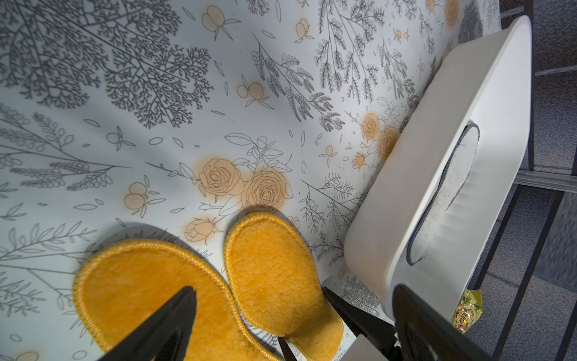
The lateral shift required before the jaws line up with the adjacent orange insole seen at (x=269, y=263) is 20 millimeters left.
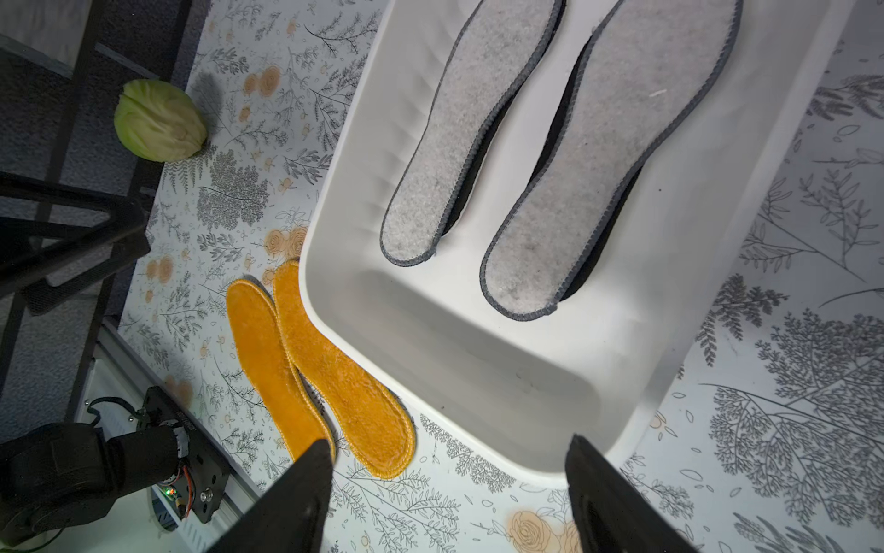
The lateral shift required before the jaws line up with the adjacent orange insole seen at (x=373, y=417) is 66 millimeters left.
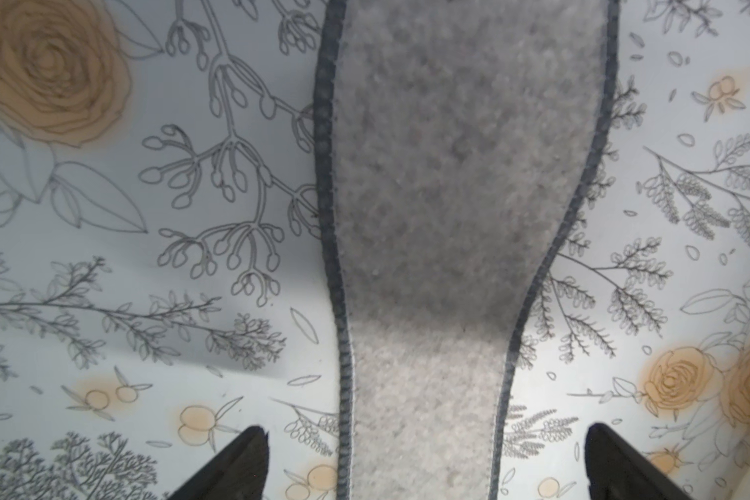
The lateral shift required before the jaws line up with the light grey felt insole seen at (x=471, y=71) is 14 millimeters right.
